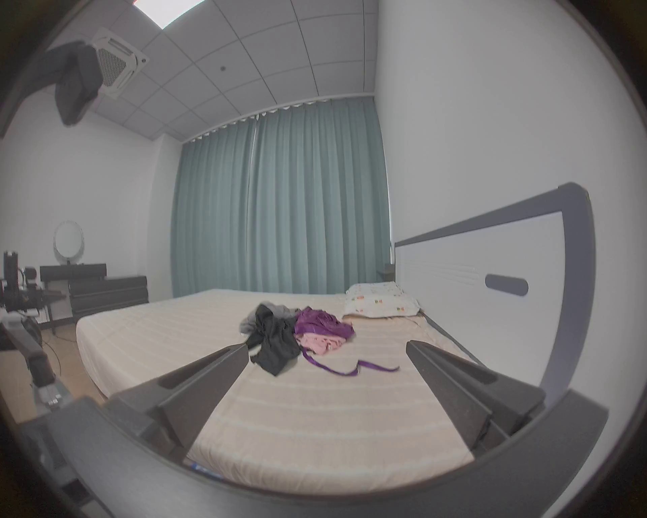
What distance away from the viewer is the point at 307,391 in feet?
1.276

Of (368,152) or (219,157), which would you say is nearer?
(368,152)

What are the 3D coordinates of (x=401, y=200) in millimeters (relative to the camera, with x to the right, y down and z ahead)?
(645, -482, 1320)

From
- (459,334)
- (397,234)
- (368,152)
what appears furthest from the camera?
(368,152)

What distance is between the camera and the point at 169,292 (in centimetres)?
229.9

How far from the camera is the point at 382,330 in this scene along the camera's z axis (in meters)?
0.741

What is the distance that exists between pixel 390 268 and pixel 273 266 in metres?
1.311

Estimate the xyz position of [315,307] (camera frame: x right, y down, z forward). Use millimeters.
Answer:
(-50, 327, 1159)

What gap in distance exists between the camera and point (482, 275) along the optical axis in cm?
40.4

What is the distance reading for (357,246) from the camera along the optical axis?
188.0cm

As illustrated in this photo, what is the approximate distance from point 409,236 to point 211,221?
2.431m

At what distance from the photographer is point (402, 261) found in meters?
1.285

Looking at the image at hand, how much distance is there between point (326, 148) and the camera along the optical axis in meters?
1.891

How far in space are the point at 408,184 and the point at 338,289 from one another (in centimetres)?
126.3

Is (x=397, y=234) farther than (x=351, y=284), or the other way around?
(x=351, y=284)

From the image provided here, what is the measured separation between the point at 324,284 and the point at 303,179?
4.039 ft

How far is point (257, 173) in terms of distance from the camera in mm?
2047

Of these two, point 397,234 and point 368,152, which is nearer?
point 397,234

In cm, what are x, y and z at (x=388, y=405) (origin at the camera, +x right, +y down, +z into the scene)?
(15.1, 33.8, 31.8)

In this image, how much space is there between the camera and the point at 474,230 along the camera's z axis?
0.441 metres

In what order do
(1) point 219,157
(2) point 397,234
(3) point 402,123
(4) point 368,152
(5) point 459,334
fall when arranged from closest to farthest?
(5) point 459,334
(3) point 402,123
(2) point 397,234
(4) point 368,152
(1) point 219,157

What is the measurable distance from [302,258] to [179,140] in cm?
319.6

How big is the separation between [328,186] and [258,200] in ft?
2.860
